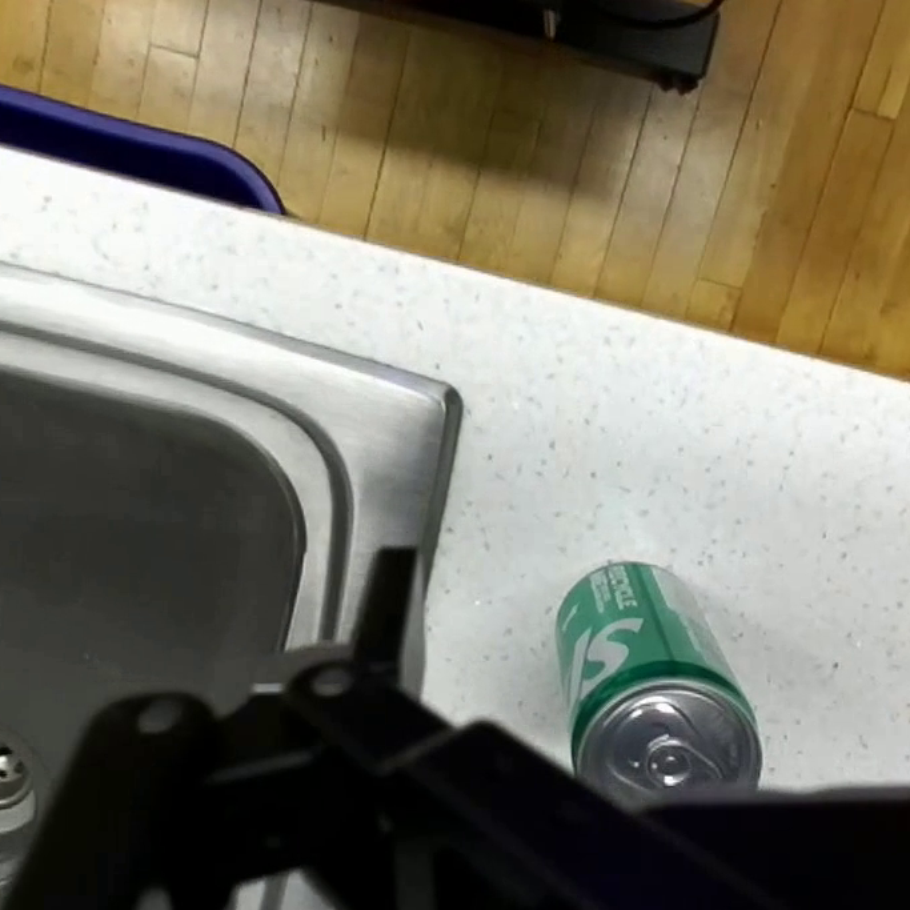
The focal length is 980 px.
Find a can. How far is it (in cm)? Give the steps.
Location: (660, 710)
Endpoints: (564, 691), (729, 668)
Span in the image = √((729 - 564)² + (691 - 668)²) = 167 px
Real span ≈ 5.5 cm
Distance from the camera = focal length · real span / span in the image = 980 · 5.5 / 167 = 32.3 cm
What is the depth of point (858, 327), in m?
1.24
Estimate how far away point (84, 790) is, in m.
0.10
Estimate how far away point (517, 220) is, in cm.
120.3
